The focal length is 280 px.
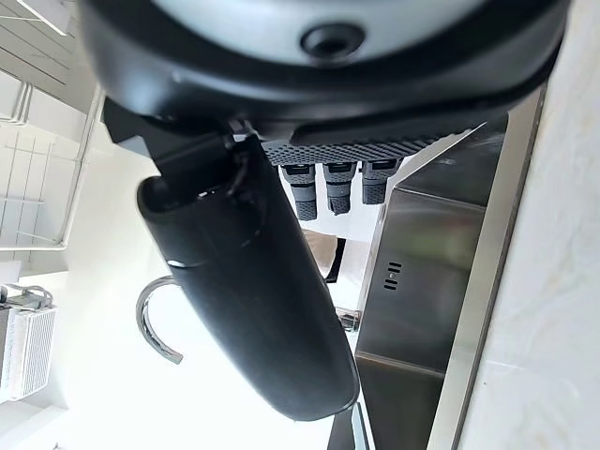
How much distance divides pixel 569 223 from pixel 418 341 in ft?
1.30

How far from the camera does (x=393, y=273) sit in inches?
17.94

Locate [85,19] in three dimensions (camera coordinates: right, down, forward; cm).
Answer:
(-3.3, -3.4, 4.4)

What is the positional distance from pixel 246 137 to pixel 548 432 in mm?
135

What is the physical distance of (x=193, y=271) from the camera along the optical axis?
0.06m

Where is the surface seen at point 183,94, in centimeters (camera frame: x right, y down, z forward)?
(-2.1, -2.6, 5.2)

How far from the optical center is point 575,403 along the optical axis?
0.09 meters

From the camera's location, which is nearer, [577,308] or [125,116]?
[125,116]

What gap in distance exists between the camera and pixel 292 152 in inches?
3.04

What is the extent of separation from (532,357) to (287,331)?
10.4 cm

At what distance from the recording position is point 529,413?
105 mm

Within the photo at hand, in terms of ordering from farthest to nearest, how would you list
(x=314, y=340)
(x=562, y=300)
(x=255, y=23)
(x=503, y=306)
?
(x=503, y=306)
(x=562, y=300)
(x=314, y=340)
(x=255, y=23)

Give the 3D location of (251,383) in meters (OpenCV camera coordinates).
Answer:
(-0.014, 0.043, 0.083)

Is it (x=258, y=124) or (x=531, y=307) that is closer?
(x=258, y=124)

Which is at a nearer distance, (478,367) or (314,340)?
(314,340)

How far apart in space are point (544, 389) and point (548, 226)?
6.3 cm

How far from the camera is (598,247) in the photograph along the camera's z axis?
92 millimetres

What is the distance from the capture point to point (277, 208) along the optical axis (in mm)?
64

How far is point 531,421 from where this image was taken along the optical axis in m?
0.10

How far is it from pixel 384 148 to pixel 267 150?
3.3 cm

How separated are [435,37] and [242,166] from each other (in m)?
0.04

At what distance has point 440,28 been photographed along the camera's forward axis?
4.3 centimetres

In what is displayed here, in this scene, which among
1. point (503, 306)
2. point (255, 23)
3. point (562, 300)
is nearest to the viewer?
point (255, 23)
